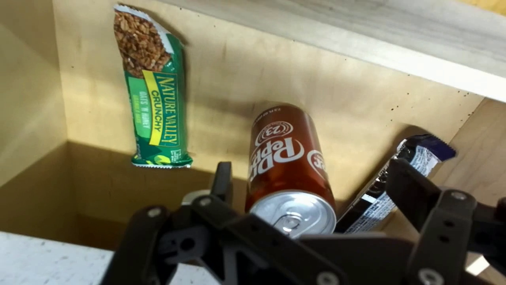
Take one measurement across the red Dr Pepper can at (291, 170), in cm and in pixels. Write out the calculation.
Real size ≈ 4.9 cm
Edges: (248, 176), (324, 166)
Apparent size = √((324 − 248)² + (176 − 166)²) = 77 px
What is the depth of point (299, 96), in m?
0.241
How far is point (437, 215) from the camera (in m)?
0.093
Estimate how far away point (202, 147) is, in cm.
27.3
